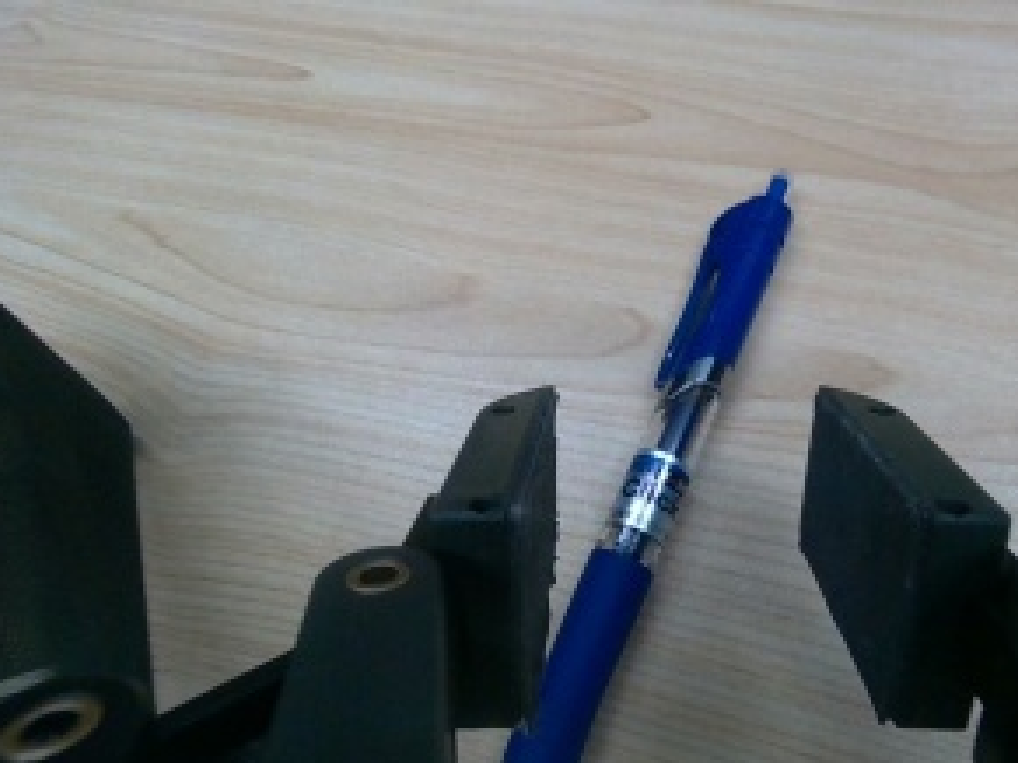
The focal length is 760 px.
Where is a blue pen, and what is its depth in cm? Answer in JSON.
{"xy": [746, 239], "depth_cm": 16.0}
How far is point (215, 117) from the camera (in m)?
0.208
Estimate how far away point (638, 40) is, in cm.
20.7
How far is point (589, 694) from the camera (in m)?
0.123
